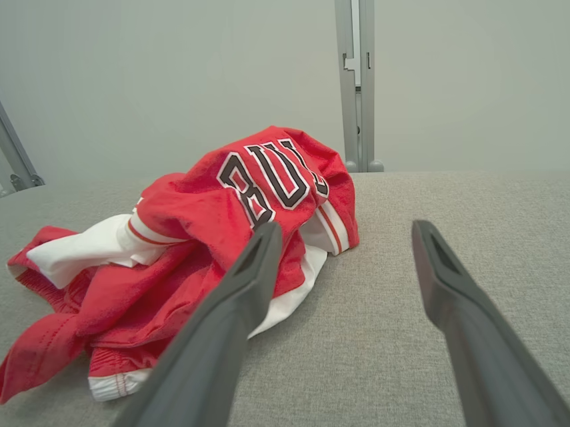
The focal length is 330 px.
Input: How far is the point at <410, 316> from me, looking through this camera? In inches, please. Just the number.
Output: 9.4
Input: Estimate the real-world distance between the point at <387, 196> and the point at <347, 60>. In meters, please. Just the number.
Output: 0.469
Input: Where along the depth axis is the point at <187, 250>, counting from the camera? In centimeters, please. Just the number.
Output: 24.2
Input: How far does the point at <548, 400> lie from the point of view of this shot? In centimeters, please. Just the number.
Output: 5.0
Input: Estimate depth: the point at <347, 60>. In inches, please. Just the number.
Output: 28.8
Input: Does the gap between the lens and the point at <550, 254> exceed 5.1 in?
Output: Yep.
